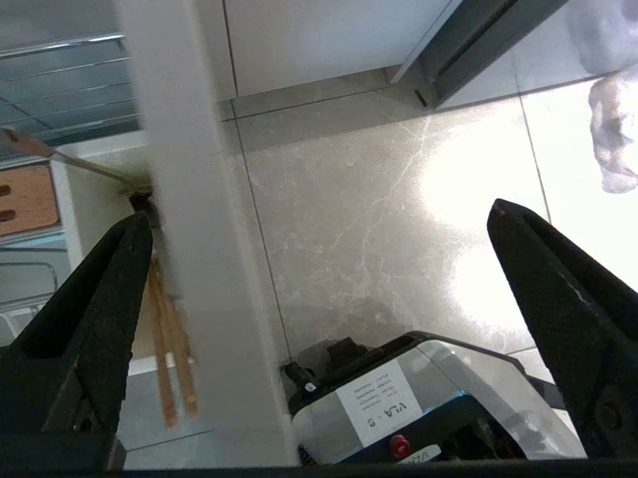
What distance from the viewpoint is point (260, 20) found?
549mm

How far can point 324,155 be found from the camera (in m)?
0.898

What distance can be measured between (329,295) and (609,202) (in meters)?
0.634

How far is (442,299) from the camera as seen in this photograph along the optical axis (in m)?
0.929

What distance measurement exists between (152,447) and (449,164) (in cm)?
84.0

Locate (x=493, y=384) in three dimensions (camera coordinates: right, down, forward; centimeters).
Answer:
(25.6, 21.5, 66.4)

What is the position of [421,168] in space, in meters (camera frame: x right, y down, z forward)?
(0.208, -0.146, 0.923)

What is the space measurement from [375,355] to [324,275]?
0.863 feet

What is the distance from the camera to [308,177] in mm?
893

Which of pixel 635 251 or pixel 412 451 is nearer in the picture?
pixel 412 451

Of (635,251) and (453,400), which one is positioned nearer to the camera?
(453,400)

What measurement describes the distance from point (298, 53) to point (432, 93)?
0.314 metres

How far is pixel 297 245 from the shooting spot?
88.7cm

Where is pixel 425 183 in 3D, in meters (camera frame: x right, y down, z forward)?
(0.216, -0.115, 0.924)

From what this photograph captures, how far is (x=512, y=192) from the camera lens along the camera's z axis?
0.947m

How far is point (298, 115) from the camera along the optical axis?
0.892 metres

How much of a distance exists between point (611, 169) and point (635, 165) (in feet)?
0.160

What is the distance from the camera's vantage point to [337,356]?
808 millimetres

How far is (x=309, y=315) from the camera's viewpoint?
2.918 feet

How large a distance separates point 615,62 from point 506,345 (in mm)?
593

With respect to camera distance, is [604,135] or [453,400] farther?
[604,135]
